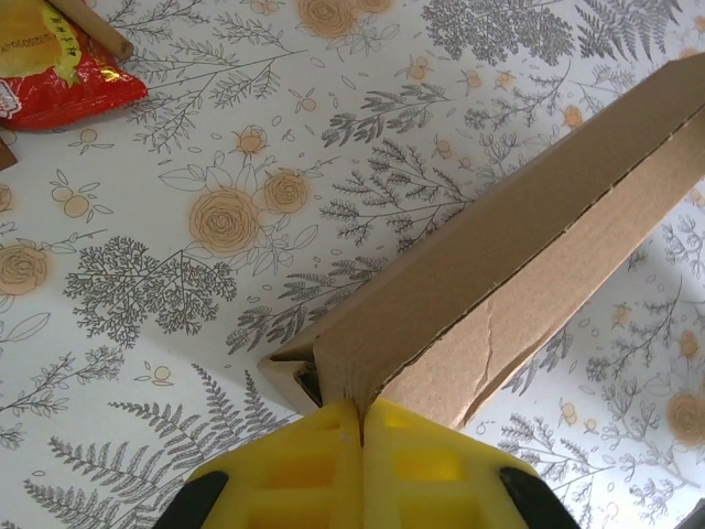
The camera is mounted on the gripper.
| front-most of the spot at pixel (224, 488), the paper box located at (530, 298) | spot at pixel (224, 488) |
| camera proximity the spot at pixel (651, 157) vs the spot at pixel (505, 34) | spot at pixel (651, 157) |
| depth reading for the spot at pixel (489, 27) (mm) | 346 |
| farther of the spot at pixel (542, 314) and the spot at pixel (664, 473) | spot at pixel (664, 473) |
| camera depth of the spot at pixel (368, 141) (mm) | 292 |
